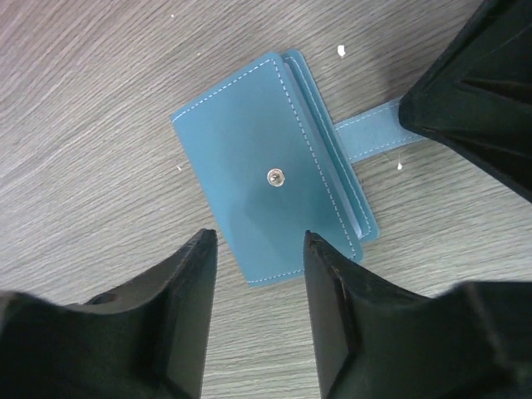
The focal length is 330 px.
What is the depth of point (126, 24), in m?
0.191
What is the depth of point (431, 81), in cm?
11.9
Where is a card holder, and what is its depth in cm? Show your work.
Position in the image: (266, 191)
Opposite edges: (258, 58), (359, 261)
Apparent span = sqrt((359 - 258)**2 + (261 - 58)**2) = 227 px
Actual span ~ 10.6 cm
Distance from the camera = focal length * actual span / apparent span = 330 * 10.6 / 227 = 15.4 cm
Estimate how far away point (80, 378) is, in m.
0.046
